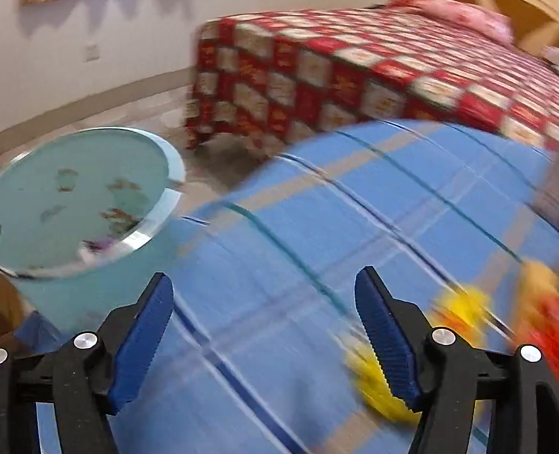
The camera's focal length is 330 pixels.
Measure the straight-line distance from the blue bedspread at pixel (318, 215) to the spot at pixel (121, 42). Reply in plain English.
From the blue bedspread at pixel (318, 215) to the spot at pixel (121, 42) it is 68.0 inches.

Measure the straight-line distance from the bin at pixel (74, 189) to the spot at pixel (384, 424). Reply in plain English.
From the bin at pixel (74, 189) to the spot at pixel (384, 424) it is 16.0 inches.

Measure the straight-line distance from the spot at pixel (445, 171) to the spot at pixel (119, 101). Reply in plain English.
From the spot at pixel (445, 171) to the spot at pixel (119, 101) it is 70.8 inches.

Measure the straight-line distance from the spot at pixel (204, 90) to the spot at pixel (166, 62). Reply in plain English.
From the spot at pixel (204, 90) to the spot at pixel (166, 62) it is 35.0 inches.

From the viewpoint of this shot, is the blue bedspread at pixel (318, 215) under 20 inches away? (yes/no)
yes

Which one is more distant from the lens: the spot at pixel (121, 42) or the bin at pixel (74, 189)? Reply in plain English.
Comparing the bin at pixel (74, 189) and the spot at pixel (121, 42), the more distant object is the spot at pixel (121, 42).

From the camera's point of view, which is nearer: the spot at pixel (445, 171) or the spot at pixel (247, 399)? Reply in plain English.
Between the spot at pixel (445, 171) and the spot at pixel (247, 399), the one that comes first in depth is the spot at pixel (247, 399).

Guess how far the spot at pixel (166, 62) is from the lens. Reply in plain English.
From the viewpoint of this photo, the spot at pixel (166, 62) is 65.8 inches away.

